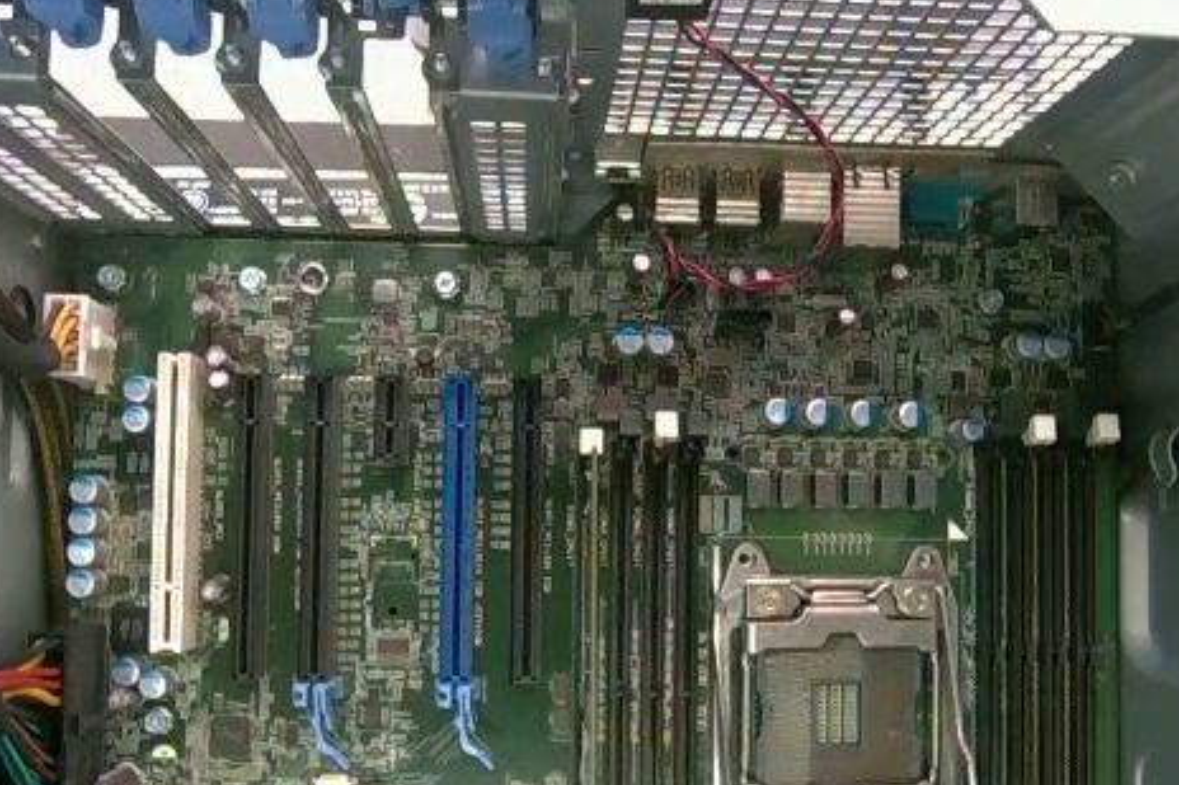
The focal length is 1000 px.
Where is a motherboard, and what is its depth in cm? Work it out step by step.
Pixel: (481, 550)
Edges: (113, 634), (1113, 600)
Apparent size = √((1113 - 113)² + (634 - 600)²) = 1001 px
True size ≈ 30.8 cm
Distance = focal length × true size / apparent size = 1000 × 30.8 / 1001 = 30.8 cm
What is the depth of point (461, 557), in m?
0.30
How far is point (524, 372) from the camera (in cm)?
31.0
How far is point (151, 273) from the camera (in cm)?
30.4
